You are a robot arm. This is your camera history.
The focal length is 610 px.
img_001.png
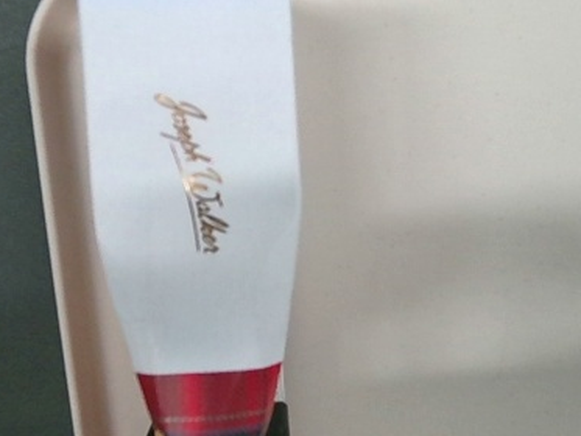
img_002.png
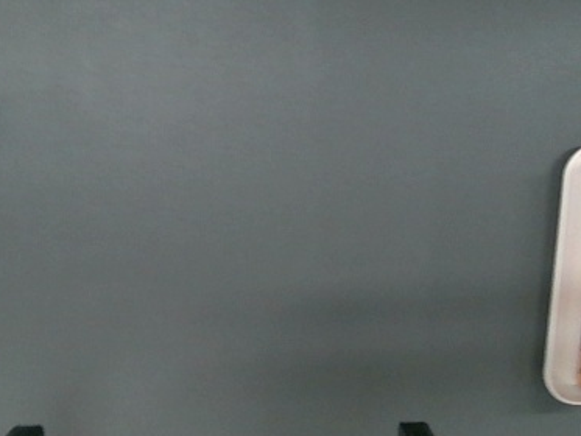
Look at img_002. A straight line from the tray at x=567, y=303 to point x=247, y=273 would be 33 cm long.
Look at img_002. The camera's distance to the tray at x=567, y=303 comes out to 63 cm.
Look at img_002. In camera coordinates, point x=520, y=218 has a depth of 61 cm.
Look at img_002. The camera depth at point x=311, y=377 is 62 cm.
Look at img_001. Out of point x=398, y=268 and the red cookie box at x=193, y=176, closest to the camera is the red cookie box at x=193, y=176.
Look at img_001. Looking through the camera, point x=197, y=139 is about 11 cm away.
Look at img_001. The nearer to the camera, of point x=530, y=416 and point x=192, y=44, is point x=192, y=44.
